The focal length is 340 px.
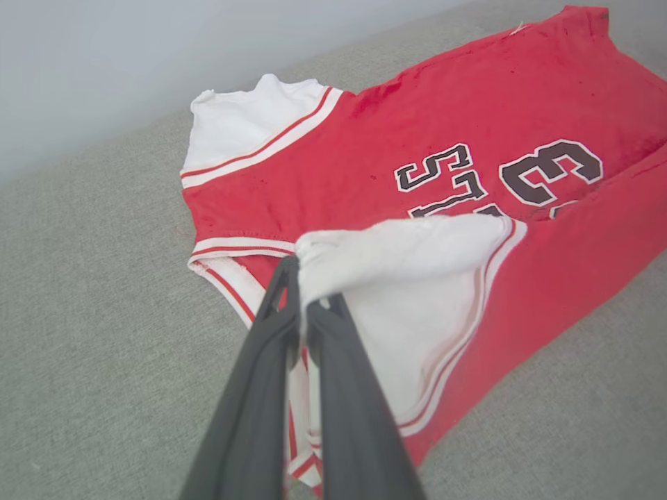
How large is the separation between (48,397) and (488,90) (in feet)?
1.38

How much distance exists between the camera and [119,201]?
0.28m

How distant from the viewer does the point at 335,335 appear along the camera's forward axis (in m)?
0.07

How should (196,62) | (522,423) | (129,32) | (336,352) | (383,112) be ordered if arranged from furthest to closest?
(196,62) → (129,32) → (383,112) → (522,423) → (336,352)

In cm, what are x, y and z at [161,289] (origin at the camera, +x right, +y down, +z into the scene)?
(-12.1, 2.8, 23.7)

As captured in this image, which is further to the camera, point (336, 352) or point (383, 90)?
point (383, 90)

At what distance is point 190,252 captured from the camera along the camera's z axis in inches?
9.89

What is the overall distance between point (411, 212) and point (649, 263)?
0.550 feet

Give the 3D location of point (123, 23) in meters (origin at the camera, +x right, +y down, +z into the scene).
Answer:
(-0.251, -0.272, 0.382)

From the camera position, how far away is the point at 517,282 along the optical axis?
8.19 inches

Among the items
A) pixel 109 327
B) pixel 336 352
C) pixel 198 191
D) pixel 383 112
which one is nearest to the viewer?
pixel 336 352

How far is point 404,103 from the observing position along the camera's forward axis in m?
0.31

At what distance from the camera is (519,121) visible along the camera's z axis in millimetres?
292

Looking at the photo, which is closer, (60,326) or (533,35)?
(60,326)

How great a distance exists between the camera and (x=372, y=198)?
0.26 metres

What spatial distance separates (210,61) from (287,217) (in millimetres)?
351

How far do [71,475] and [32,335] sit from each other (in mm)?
102

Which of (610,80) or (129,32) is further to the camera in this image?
(129,32)

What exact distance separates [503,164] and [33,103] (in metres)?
0.54

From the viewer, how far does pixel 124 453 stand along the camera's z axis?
0.627ft

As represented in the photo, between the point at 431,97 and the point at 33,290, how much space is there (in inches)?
14.57

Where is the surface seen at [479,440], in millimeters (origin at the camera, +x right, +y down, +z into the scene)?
(81, 106, 193)

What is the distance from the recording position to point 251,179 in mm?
276
